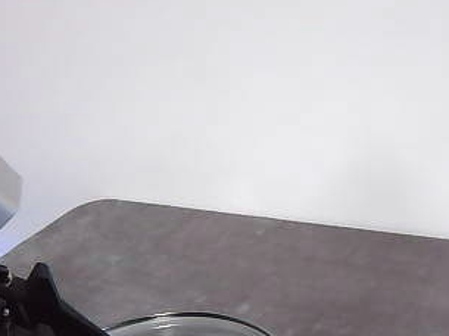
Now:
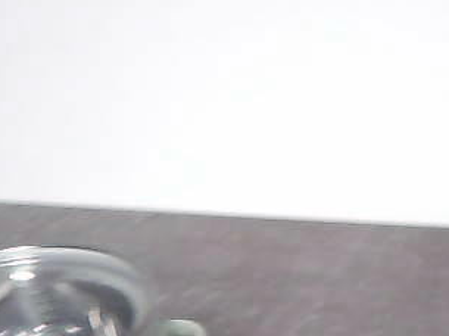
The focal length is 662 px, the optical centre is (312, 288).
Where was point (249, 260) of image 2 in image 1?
[378, 288]
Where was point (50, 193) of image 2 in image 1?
[174, 195]
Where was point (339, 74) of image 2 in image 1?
out of view
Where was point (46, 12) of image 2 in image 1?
[175, 21]
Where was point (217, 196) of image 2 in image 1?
[341, 208]
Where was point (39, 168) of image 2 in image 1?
[164, 171]
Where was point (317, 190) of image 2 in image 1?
out of view
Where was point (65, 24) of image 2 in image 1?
[194, 33]
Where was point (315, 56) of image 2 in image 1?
out of view
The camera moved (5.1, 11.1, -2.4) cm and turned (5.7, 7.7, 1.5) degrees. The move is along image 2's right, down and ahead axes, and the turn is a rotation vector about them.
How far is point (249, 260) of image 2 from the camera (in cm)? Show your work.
In image 1: (378, 288)
Lens distortion: small
Corrected for the turn = (378, 288) rotated by (-5.7, -7.7, -1.5) degrees = (290, 353)
Parallax in y = 353 − 260 = 93 px
Pixels from centre = 353 − 288 = 65 px
Depth = (focal length × move down − pixels from centre × move ahead) ÷ parallax = (662 × 11.1 − 65 × (-2.4)) ÷ 93 = (7348.2 − (-156)) ÷ 93 = 7504.2 ÷ 93 = 80.7 cm
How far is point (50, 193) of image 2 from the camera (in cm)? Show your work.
In image 1: (174, 195)
Lens distortion: small
Corrected for the turn = (174, 195) rotated by (-5.7, -7.7, -1.5) degrees = (78, 264)
Parallax in y = 264 − 193 = 71 px
Pixels from centre = 264 − 288 = -24 px
Depth = (focal length × move down − pixels from centre × move ahead) ÷ parallax = (662 × 11.1 − (-24) × (-2.4)) ÷ 71 = (7348.2 − 57.6) ÷ 71 = 7290.6 ÷ 71 = 102.7 cm
